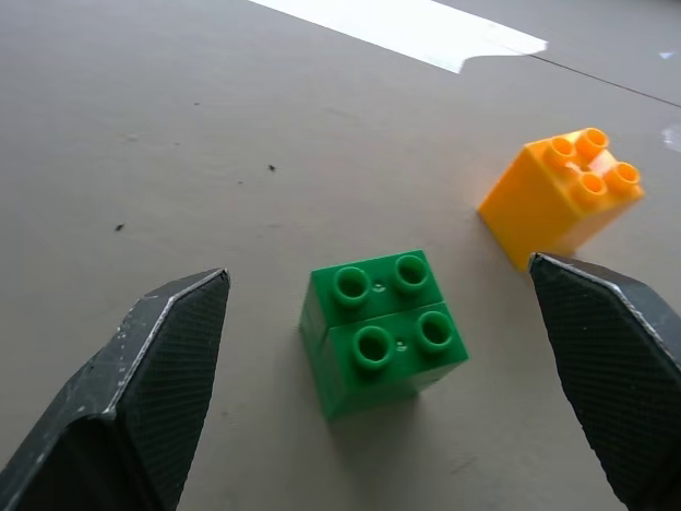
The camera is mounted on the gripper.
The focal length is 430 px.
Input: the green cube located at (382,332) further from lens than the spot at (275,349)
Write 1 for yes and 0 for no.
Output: 0
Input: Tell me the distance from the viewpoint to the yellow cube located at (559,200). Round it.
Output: approx. 6 inches
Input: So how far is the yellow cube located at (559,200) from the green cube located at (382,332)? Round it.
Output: approx. 3 inches
